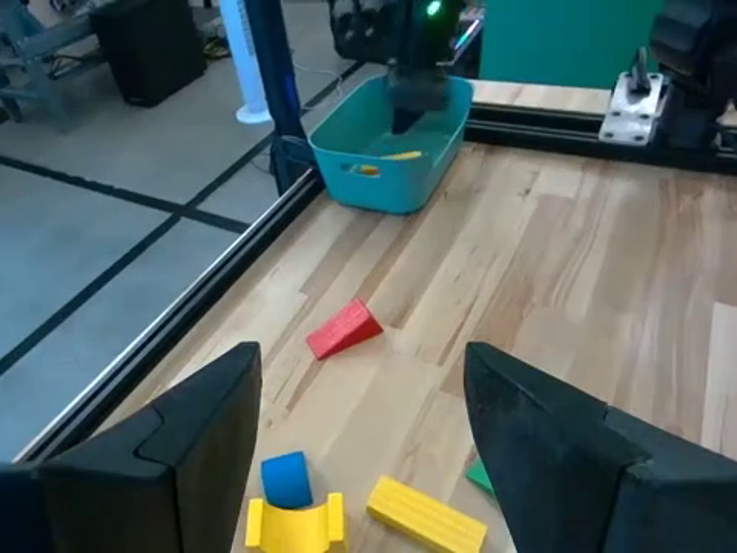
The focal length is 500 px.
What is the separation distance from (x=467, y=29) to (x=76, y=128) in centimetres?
247.3

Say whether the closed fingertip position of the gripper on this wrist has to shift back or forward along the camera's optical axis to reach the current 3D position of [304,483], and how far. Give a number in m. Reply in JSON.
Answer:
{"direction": "forward", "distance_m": 0.222}

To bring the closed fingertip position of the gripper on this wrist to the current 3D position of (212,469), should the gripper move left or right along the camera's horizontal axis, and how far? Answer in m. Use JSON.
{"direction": "left", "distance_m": 0.022}

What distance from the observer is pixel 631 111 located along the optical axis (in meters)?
0.629

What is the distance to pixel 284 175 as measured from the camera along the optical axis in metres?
0.664

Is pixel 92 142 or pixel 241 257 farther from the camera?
pixel 92 142

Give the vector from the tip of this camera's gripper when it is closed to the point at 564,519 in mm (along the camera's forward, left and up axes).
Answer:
(-35, -28, -15)

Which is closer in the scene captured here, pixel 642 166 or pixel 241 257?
pixel 241 257

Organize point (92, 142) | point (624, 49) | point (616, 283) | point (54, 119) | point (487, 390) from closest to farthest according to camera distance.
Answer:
point (487, 390) → point (616, 283) → point (624, 49) → point (92, 142) → point (54, 119)

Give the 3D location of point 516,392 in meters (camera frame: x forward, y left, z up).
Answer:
(0.087, -0.025, -0.020)

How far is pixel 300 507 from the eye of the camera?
1.092 feet

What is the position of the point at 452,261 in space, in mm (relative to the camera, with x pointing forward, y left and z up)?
(501, -81, 14)

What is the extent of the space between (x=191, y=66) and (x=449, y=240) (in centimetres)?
333.6

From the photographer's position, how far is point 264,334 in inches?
17.87

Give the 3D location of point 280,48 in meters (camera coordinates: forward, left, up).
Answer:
(1.987, 0.359, 0.921)

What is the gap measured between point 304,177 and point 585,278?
33.0 centimetres

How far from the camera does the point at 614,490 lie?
0.064 m

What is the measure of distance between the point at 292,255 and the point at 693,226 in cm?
39.4

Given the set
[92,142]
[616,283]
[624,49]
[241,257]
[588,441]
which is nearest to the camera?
[588,441]

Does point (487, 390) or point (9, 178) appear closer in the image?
point (487, 390)

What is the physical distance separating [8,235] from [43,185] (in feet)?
1.398

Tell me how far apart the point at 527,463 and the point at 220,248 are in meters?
1.972

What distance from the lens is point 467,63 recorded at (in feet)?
5.544

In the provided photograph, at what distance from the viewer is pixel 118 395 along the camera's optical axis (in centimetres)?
40.8

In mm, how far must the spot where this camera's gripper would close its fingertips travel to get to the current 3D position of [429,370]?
308

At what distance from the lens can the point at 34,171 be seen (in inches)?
103.72

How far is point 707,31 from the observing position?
481mm
